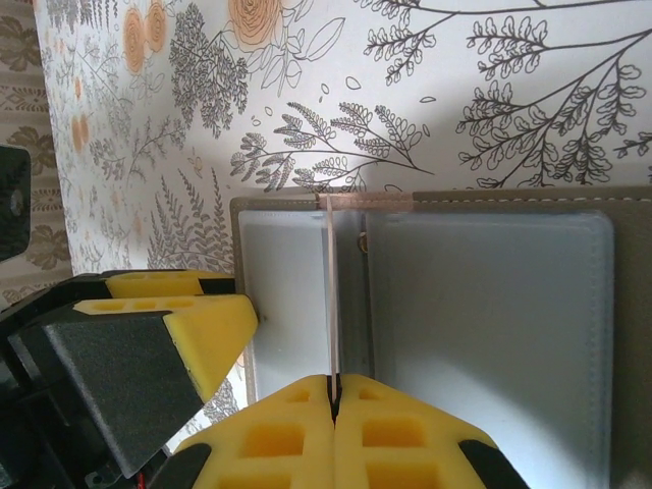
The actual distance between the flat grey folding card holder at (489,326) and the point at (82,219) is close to 49.5 centimeters.
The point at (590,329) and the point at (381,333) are 5.8 centimeters apart.
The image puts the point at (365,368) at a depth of 13.1 centimeters.
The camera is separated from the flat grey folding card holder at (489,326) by 9.7 centimeters.
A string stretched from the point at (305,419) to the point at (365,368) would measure 6.4 centimeters.
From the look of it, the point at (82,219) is 46.4 centimeters from the camera.
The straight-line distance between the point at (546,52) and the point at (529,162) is 2.3 centimeters.
